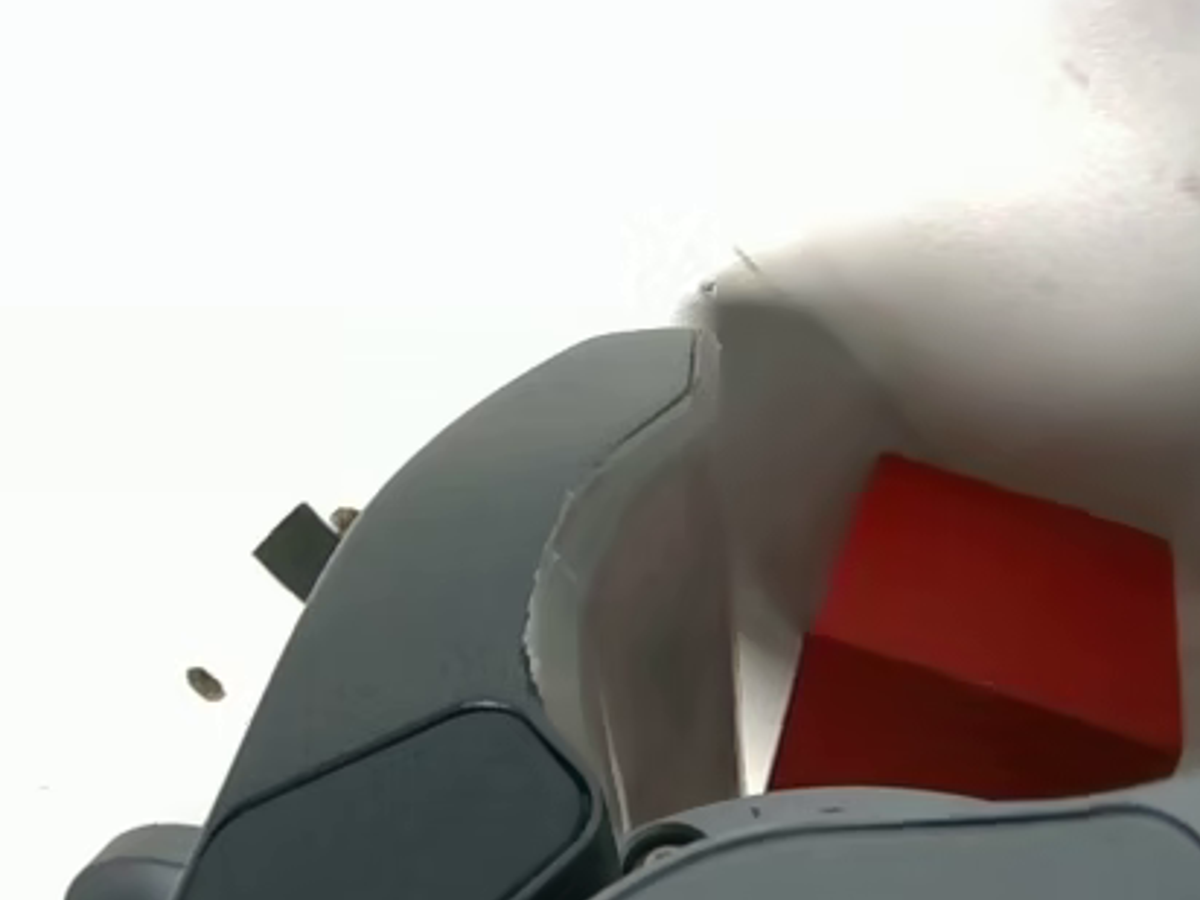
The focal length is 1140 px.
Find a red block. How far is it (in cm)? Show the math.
Location: (991, 642)
Edge pixels: (819, 619), (1181, 707)
Size in pixels = sqrt((1181 - 819)^2 + (707 - 619)^2) = 373 px
Real size ≈ 3.9 cm
Distance from the camera = focal length * real size / size in pixels = 1140 * 3.9 / 373 = 11.9 cm
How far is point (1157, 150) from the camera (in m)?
0.125
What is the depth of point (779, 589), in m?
0.170
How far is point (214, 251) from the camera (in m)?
0.173
